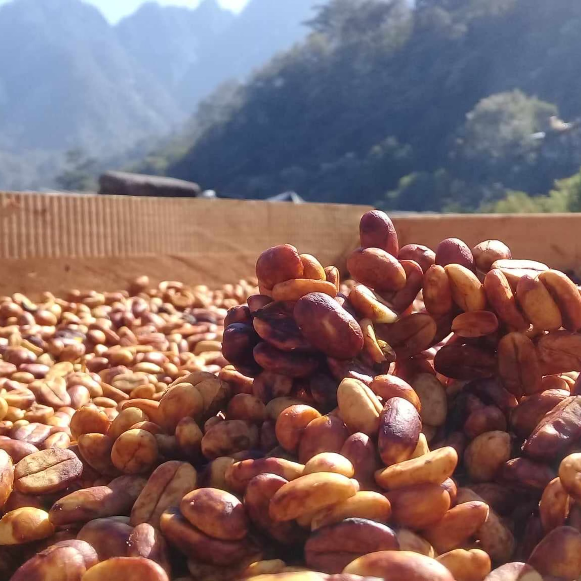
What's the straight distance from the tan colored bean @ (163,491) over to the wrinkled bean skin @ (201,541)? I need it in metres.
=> Roughly 0.009 m
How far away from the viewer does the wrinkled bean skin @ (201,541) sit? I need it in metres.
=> Roughly 0.139 m
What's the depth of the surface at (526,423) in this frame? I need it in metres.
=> Roughly 0.146 m
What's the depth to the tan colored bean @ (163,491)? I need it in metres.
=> Roughly 0.143 m
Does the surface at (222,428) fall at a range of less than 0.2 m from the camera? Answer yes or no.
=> Yes
